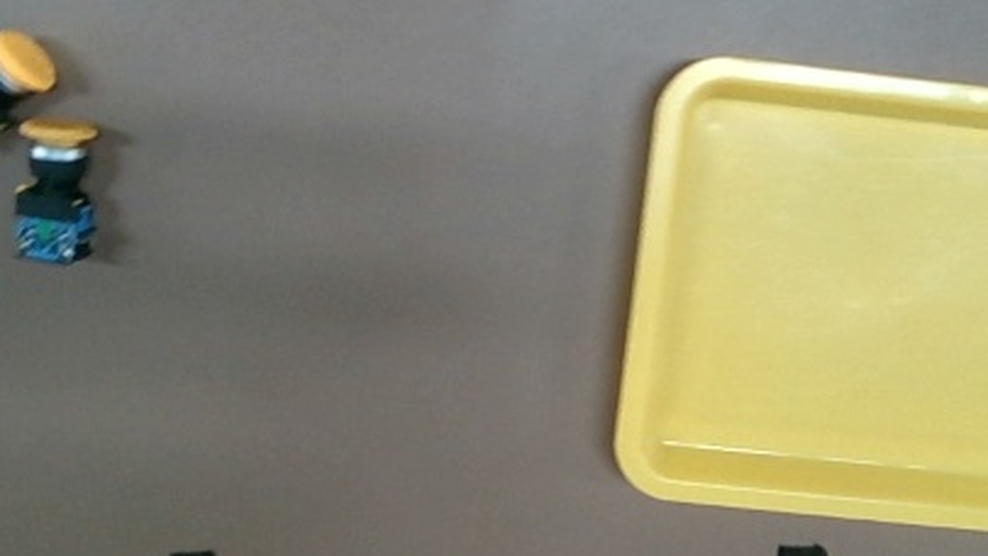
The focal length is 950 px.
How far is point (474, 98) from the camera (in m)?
0.546
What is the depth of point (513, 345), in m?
0.571
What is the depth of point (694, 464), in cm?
57.1
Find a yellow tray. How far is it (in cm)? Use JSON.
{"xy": [923, 296], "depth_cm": 56.8}
